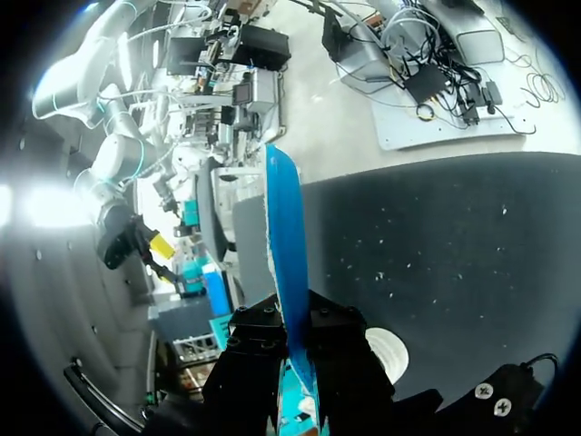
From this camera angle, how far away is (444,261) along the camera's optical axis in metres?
0.12

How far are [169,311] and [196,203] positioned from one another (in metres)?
1.53

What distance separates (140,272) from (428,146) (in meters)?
6.21

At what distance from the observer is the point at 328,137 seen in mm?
1198

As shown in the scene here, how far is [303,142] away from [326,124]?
0.28 meters

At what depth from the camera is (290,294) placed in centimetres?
7.8

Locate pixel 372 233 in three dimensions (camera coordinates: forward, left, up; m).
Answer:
(0.189, -0.079, -0.010)

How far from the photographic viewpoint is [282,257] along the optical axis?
2.95 inches

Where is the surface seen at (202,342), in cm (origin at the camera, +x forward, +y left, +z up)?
(308.6, 195.2, -247.0)

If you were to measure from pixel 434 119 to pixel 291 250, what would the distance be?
0.85 m

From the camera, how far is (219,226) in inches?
45.28

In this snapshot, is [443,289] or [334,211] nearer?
[443,289]

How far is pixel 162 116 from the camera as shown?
3.686 ft

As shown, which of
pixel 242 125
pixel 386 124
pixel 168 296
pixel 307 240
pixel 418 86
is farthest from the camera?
pixel 168 296

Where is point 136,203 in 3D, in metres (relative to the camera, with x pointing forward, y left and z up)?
(3.829, 4.330, 0.573)

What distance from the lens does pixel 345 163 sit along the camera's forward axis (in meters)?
1.11

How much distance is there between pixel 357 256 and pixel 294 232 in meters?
0.15

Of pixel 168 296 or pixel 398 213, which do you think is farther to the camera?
pixel 168 296

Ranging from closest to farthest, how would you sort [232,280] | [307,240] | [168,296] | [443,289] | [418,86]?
[443,289], [307,240], [418,86], [232,280], [168,296]

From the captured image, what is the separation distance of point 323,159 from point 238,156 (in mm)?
1961

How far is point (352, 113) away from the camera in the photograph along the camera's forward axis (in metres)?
0.98

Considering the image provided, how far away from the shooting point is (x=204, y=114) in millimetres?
2965

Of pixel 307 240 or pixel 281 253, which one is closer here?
pixel 281 253
